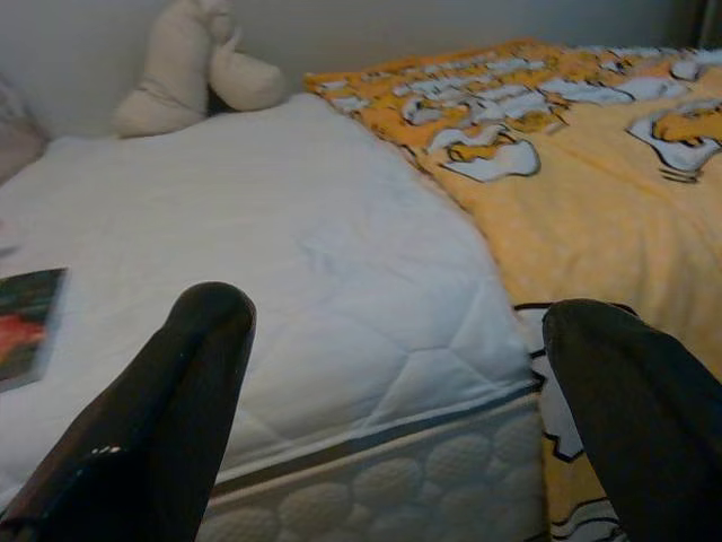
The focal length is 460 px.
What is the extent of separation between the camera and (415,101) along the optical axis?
942mm

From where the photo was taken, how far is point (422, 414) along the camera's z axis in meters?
0.39

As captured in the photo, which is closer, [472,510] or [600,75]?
[472,510]

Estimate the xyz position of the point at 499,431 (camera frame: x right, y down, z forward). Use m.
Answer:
(0.120, 0.143, 0.411)

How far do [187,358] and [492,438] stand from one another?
394 millimetres

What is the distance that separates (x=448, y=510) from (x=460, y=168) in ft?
1.30

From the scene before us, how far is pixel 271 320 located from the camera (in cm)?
43.0

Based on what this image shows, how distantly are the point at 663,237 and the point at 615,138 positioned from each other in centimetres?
23.3

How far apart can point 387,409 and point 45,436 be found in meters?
0.28

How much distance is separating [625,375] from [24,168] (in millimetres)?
1306

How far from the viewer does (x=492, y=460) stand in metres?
0.42

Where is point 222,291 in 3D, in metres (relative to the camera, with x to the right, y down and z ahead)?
(-0.029, 0.004, 0.094)

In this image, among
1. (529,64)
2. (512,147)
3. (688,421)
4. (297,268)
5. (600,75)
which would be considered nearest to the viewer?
(688,421)

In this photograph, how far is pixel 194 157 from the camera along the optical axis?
0.91 meters

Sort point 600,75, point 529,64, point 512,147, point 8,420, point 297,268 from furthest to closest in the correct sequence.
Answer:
point 529,64, point 600,75, point 512,147, point 297,268, point 8,420

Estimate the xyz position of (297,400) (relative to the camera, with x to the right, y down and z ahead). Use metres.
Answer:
(-0.056, 0.106, 0.379)

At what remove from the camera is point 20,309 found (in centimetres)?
47.5

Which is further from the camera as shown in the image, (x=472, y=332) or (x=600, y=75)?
(x=600, y=75)

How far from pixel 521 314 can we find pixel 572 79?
0.74 meters

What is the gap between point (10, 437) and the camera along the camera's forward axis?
366 mm

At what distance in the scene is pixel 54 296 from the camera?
0.50 metres

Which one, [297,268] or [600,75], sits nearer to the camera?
[297,268]

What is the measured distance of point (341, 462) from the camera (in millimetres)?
384
